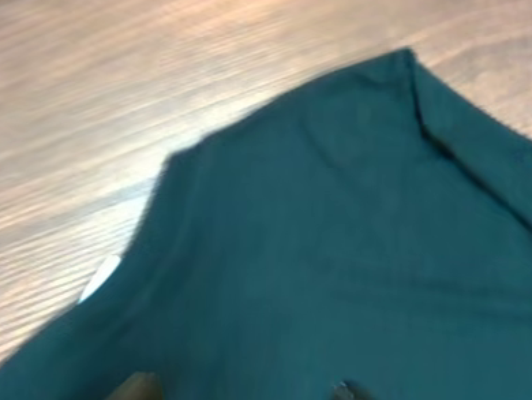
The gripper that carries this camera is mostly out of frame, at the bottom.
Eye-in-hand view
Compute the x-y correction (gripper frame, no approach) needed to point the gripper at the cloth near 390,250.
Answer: 0.089 m right / 0.055 m down
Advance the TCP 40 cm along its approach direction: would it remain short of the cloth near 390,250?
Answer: no
